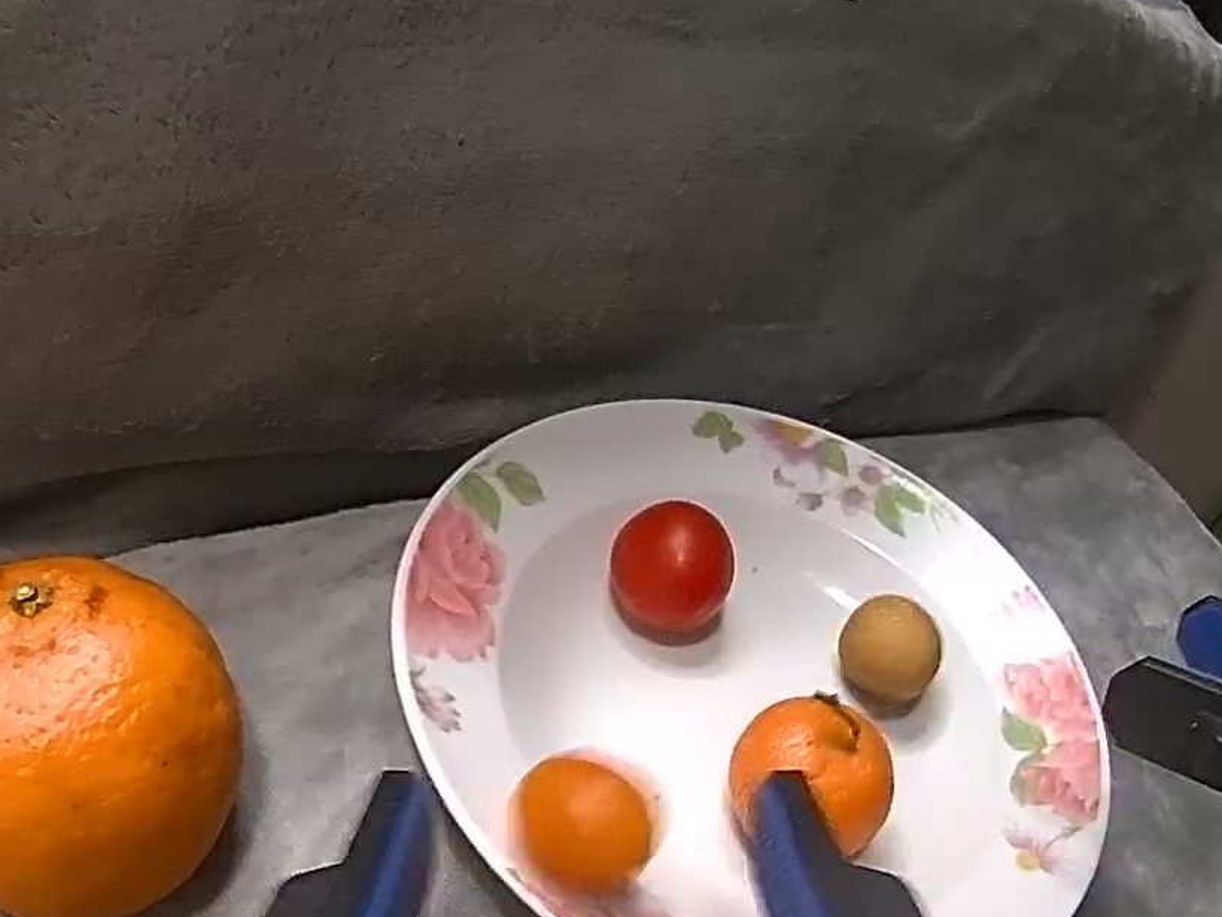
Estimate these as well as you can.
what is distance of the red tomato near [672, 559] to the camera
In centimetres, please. 22.3 cm
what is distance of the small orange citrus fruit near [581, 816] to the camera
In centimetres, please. 15.4 cm
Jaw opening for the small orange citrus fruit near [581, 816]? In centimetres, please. 2.7 cm
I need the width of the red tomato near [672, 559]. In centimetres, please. 3.1 cm
